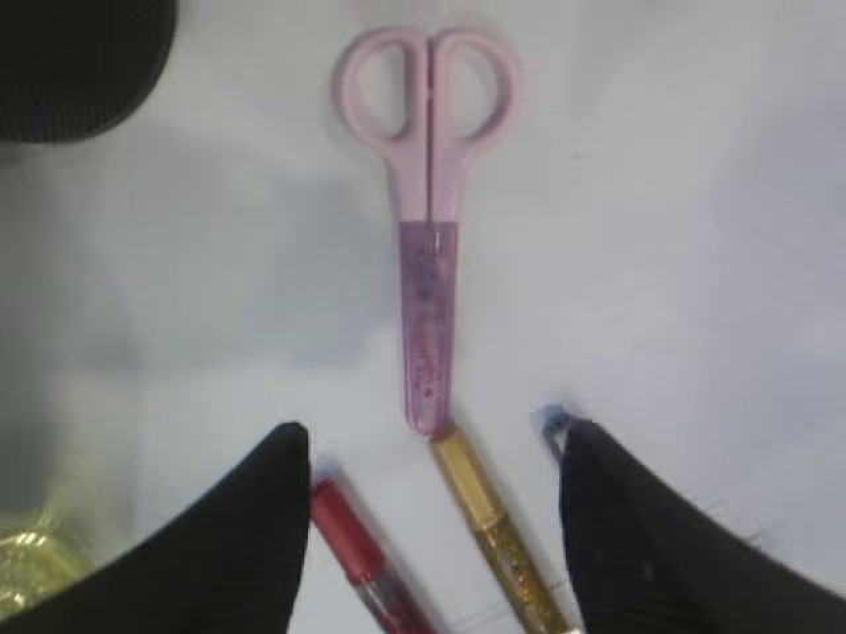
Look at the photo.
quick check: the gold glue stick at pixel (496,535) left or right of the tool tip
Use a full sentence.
To bring the tool in line with the gold glue stick at pixel (496,535), nudge it right.
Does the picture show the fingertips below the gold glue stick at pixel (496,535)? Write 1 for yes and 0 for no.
0.
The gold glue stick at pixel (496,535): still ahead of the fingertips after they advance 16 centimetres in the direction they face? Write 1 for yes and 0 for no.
0
